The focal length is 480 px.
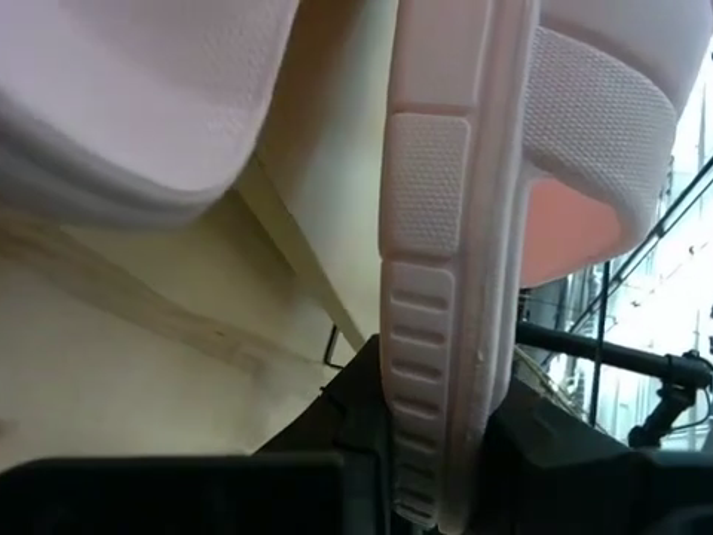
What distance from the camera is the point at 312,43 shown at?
130 mm

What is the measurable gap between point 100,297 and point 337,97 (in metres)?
0.091

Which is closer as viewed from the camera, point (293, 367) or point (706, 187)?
point (293, 367)

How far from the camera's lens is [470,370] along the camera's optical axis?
0.071 meters

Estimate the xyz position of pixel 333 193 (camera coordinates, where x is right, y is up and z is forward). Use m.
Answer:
(-0.008, 0.025, 0.166)

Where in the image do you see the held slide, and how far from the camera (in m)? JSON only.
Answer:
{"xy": [444, 223], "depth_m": 0.066}

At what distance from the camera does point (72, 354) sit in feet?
0.423

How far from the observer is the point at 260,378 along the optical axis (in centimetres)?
24.5

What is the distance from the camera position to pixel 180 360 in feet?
0.578

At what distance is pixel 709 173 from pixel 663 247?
2.853 ft

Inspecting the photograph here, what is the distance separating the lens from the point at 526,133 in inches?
2.52

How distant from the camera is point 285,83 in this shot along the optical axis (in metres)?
0.119

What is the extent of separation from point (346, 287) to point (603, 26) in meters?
0.151

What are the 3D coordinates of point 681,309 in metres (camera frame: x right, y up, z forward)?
(2.659, -0.348, 3.831)

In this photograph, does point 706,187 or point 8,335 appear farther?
point 706,187

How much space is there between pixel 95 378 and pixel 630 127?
0.143 metres

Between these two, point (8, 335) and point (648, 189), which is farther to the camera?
point (8, 335)

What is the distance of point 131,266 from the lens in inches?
5.67
